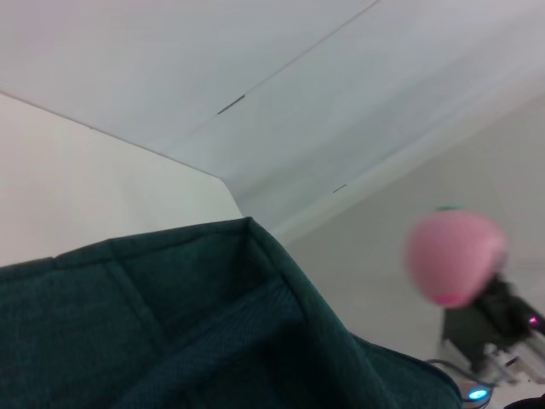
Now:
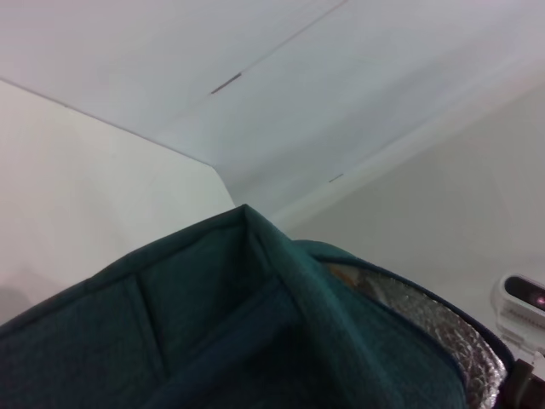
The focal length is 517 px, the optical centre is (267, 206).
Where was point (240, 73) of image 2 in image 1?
[244, 95]
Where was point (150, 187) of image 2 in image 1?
[163, 196]
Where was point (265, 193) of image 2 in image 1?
[270, 203]
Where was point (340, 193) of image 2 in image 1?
[343, 203]
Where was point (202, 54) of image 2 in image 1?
[209, 80]
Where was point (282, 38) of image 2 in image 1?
[280, 65]
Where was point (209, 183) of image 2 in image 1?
[217, 193]
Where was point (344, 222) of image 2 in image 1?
[348, 231]
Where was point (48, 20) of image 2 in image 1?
[79, 56]
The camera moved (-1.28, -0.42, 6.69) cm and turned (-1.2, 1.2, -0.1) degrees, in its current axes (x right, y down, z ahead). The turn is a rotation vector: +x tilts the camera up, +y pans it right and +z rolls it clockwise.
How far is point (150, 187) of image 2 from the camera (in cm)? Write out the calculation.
Same point in image 1: (163, 196)
Lens distortion: small
With the camera's turn undone = (163, 196) rotated by (1.2, -1.2, 0.1) degrees = (152, 185)
Parallax in x = 152 - 150 = 2 px, too small to triangulate
Depth ~ 57.6 cm
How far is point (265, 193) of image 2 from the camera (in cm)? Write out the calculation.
Same point in image 1: (270, 203)
Lens distortion: small
With the camera's turn undone = (270, 203) rotated by (1.2, -1.2, 0.1) degrees = (259, 192)
Parallax in x = 259 - 265 = -6 px, too small to triangulate
Depth ~ 110.3 cm
